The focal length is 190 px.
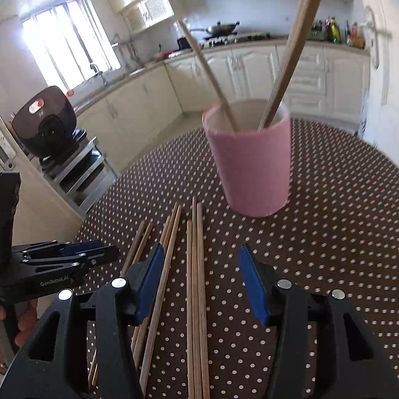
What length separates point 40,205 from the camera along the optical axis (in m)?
0.269

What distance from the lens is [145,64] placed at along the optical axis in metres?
1.963

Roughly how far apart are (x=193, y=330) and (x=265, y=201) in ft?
0.449

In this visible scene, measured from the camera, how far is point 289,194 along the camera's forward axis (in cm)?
20.0

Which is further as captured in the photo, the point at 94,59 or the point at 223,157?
the point at 94,59

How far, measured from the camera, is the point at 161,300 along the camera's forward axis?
162 mm

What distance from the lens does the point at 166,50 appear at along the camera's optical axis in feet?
6.269

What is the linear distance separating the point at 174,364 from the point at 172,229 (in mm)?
146

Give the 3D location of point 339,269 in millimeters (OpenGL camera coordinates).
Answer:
(126, -63, -128)

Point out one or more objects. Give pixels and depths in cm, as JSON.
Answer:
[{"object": "pink cup", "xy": [250, 165], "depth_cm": 15.0}, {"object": "polka-dot counter", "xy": [355, 215], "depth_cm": 15.4}]

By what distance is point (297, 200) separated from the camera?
0.192 m

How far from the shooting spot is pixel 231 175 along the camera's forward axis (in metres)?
0.171

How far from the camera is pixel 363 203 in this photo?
158 mm

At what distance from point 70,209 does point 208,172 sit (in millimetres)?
302

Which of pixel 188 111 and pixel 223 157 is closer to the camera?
pixel 223 157

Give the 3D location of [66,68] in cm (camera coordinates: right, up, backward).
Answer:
(-139.6, 139.1, -126.8)

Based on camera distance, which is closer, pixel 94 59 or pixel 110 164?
pixel 110 164

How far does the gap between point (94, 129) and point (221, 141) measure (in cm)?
145.3
